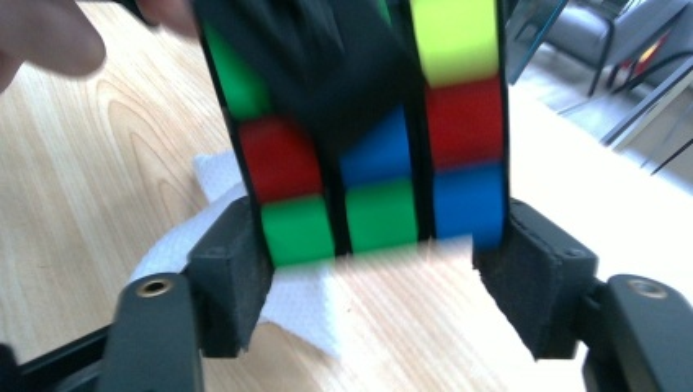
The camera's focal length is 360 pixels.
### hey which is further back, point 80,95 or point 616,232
point 616,232

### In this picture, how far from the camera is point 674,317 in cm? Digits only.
6.9

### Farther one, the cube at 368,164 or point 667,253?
point 667,253

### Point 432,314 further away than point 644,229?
no

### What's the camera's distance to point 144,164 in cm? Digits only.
21.9

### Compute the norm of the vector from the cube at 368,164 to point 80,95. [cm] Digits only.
27.1

